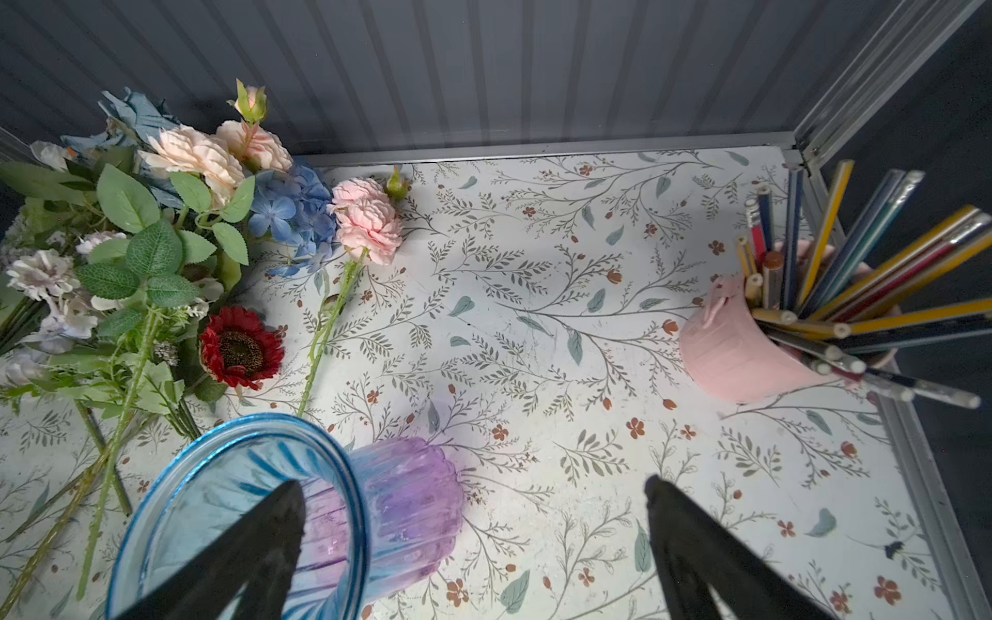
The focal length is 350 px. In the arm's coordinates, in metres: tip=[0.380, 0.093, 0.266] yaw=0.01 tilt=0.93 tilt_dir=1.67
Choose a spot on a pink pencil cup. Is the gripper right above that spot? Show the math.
Pink pencil cup: pixel (745, 349)
Going straight down, the gripper lands at: (505, 490)
Error right in the picture ≈ 0.185 m
Error up in the picture ≈ 0.087 m
Picture right, in the arm's axes = (cos(yaw), sin(yaw)) = (cos(0.01), sin(0.01)) = (1.000, 0.010)
Picture up, in the arm's axes = (-sin(yaw), cos(yaw)) = (-0.010, 1.000)
Move = error right * picture right + error up * picture up = 0.185 * (1.000, 0.010) + 0.087 * (-0.010, 1.000) = (0.184, 0.089) m
Goal = tip + move = (0.380, 0.093) + (0.184, 0.089) = (0.564, 0.182) m
Distance to move = sqrt(0.184^2 + 0.089^2) = 0.204 m
Lined up (within 0.02 m)? 0.204 >= 0.02, so no
